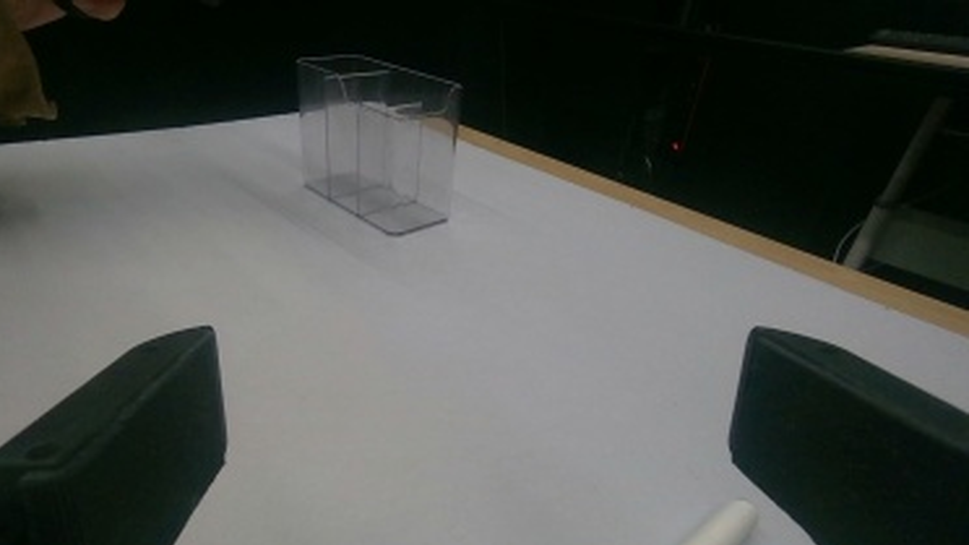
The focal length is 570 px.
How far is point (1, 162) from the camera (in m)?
0.481
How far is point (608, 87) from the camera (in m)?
1.552
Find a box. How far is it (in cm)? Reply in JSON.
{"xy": [381, 110], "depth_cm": 37.2}
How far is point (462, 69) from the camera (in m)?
1.475
